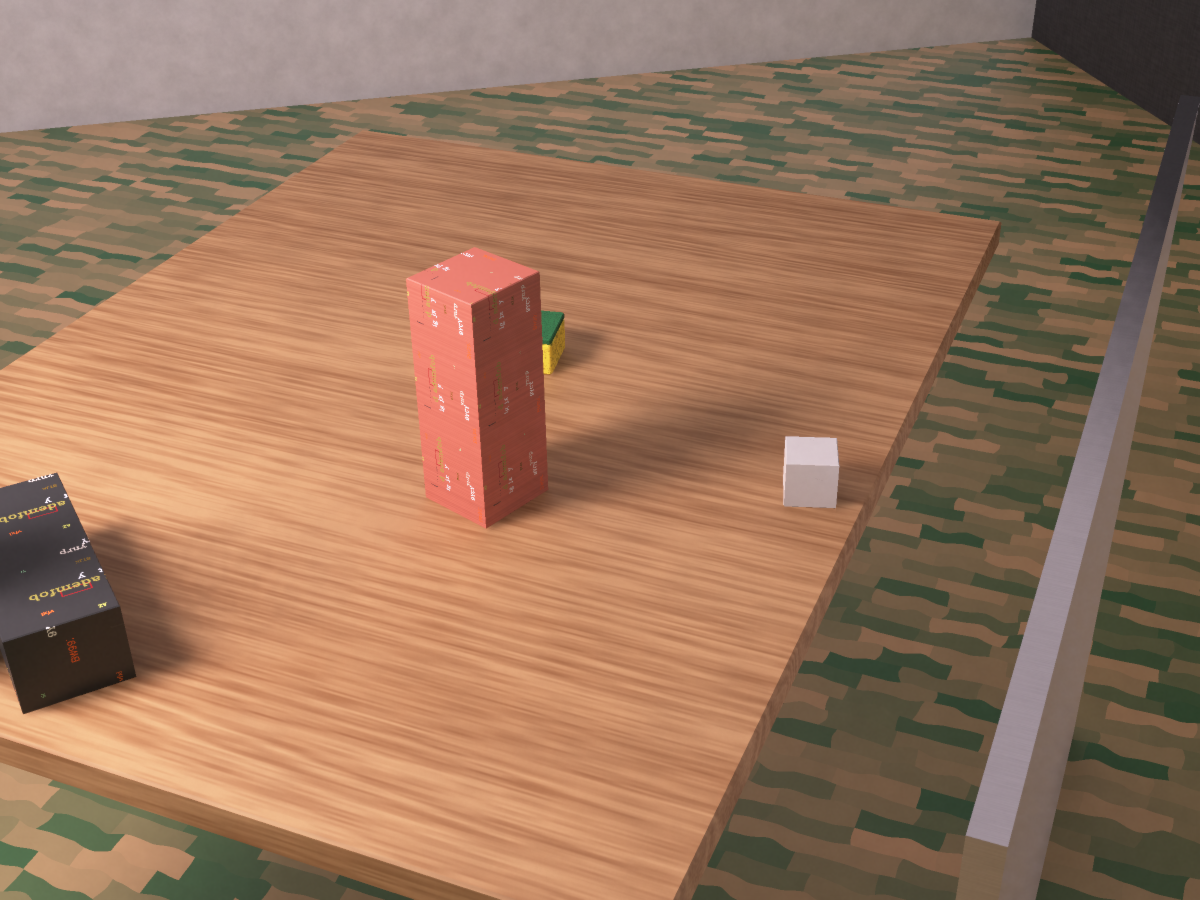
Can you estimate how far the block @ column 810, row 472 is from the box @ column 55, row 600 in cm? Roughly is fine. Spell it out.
fifty-eight centimetres
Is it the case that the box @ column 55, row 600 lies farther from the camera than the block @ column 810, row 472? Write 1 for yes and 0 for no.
0
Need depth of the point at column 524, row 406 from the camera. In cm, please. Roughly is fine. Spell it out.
one hundred twenty-two centimetres
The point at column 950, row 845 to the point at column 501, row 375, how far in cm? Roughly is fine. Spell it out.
one hundred four centimetres
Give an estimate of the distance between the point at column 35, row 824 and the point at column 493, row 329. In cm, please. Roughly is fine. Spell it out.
one hundred seventeen centimetres
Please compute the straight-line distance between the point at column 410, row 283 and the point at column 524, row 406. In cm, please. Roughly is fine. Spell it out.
fourteen centimetres
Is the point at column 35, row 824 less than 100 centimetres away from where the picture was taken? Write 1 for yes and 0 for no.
0
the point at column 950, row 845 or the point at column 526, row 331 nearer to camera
the point at column 526, row 331
